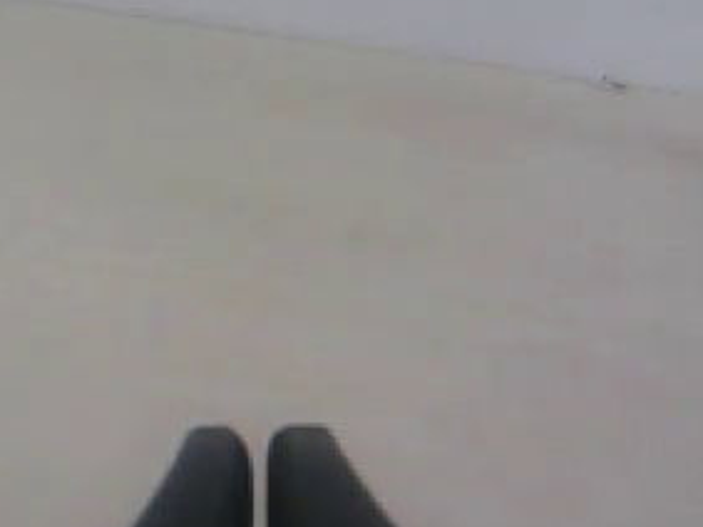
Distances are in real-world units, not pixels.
A straight line from pixel (x=326, y=115) to pixel (x=388, y=135) would be 4 centimeters long.
Judging by eye, pixel (x=28, y=3) is 73 centimeters from the camera.
In the comparison between pixel (x=681, y=135) and pixel (x=346, y=200), the closer to the camera is pixel (x=346, y=200).
Pixel (x=438, y=142) is at a depth of 62 centimeters.
Pixel (x=681, y=135) and pixel (x=438, y=142) sit about 13 centimeters from each other.
Of pixel (x=73, y=262) and pixel (x=388, y=135), the more distant from the viewpoint is pixel (x=388, y=135).
Along the camera's viewing axis, pixel (x=326, y=115) is 64 centimeters out.
